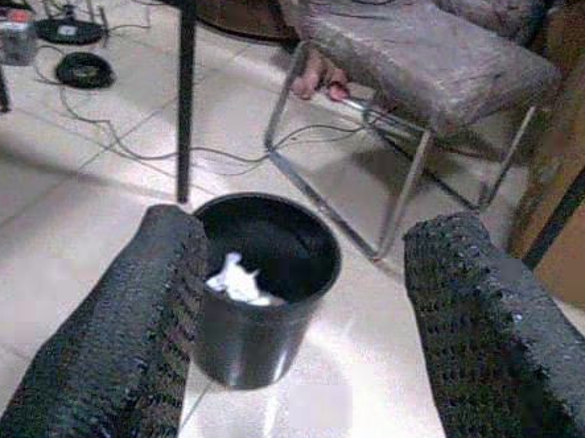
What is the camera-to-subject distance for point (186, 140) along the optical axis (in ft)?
3.545

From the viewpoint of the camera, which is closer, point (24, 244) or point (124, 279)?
point (124, 279)

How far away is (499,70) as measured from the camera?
1.011 metres

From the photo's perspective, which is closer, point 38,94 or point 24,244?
point 24,244

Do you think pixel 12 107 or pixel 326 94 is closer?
pixel 12 107

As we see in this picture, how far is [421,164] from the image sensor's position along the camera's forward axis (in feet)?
3.280

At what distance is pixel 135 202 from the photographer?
1173 millimetres

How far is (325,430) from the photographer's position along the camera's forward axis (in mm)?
884

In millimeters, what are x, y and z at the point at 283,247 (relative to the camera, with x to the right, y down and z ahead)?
(-17, 49, 938)

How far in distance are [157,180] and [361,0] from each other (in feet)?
1.995

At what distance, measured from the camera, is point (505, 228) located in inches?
52.11

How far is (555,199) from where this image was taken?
3.501ft

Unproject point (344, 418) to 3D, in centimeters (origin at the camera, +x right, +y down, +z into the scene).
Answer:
(8.3, 32.8, 90.5)

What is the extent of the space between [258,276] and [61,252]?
1.309ft

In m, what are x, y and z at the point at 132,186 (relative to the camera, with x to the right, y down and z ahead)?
(-0.365, -0.074, 1.206)

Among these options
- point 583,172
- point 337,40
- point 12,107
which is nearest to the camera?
point 583,172

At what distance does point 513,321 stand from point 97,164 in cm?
127.6

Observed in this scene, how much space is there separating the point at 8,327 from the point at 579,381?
100.9cm

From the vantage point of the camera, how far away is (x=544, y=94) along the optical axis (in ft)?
3.564

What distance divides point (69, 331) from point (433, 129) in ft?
3.032

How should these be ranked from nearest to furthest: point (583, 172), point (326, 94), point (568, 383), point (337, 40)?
point (568, 383) < point (583, 172) < point (337, 40) < point (326, 94)

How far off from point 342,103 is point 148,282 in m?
1.610

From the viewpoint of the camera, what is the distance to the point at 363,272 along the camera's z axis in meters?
1.138
